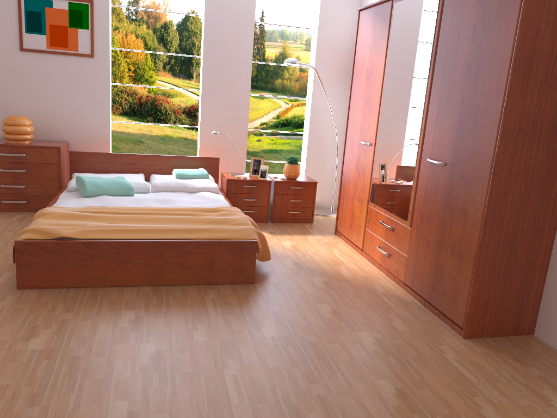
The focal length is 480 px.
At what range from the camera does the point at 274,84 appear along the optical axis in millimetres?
7034

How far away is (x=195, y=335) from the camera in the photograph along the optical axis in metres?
2.47

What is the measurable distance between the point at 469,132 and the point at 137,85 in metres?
3.43

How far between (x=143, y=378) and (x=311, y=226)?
9.48ft

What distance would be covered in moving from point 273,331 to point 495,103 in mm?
1646

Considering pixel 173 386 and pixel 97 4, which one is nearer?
pixel 173 386

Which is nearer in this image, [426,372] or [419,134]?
[426,372]

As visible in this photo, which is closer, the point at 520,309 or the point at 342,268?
the point at 520,309

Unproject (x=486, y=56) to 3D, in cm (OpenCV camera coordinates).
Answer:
(109, -80, 253)

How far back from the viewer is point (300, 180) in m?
4.76

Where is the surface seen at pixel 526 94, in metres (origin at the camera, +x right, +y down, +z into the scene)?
(1.23, -0.57, 2.38)

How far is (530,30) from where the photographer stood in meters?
2.30

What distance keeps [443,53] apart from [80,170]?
341 cm

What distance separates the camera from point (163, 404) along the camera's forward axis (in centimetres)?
191

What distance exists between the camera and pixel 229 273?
314 centimetres

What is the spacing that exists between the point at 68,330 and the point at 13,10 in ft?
11.1

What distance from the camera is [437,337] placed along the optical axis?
265 centimetres

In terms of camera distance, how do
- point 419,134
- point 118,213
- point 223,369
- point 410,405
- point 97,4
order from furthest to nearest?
1. point 97,4
2. point 118,213
3. point 419,134
4. point 223,369
5. point 410,405

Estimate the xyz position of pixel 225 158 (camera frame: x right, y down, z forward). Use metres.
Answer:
(-0.57, -0.54, 5.19)

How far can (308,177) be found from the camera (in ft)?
16.4

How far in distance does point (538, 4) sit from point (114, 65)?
5.60m

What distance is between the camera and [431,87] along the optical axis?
303cm

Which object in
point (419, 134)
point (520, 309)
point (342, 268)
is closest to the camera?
point (520, 309)
